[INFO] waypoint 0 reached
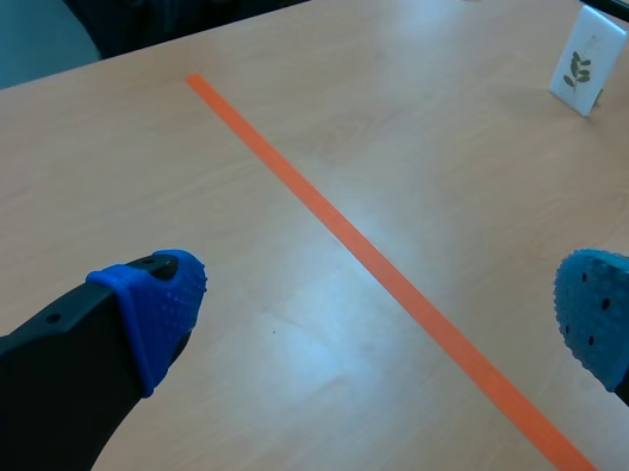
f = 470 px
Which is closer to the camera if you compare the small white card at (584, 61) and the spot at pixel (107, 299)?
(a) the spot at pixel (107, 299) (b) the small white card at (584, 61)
a
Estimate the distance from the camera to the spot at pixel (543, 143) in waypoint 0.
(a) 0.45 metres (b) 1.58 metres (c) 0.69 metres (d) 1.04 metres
a
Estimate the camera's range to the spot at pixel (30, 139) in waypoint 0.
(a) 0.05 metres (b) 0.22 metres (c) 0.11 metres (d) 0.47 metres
d
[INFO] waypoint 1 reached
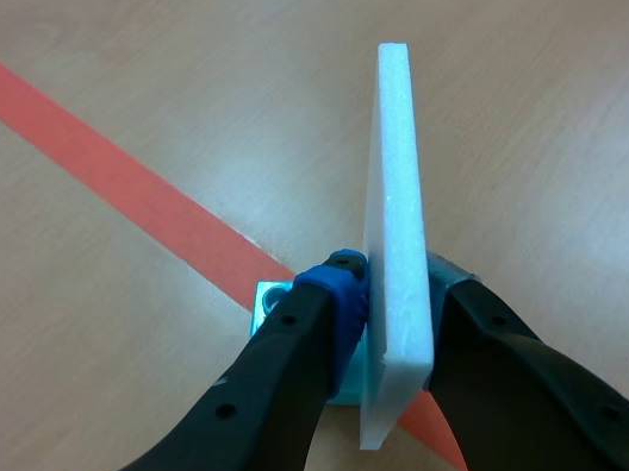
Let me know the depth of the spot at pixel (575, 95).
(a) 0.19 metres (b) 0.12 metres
a
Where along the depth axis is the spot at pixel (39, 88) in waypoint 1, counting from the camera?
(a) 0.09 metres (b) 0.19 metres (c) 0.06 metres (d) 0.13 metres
b
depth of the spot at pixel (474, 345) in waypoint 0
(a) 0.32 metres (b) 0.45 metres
a
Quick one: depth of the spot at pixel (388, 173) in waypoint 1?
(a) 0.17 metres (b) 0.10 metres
b
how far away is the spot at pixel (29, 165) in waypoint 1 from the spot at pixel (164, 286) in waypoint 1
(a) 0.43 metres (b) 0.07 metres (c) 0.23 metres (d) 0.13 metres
b
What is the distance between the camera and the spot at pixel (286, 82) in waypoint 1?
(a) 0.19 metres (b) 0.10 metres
a
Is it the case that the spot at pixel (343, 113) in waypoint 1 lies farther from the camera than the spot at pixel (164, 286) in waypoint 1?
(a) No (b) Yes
b
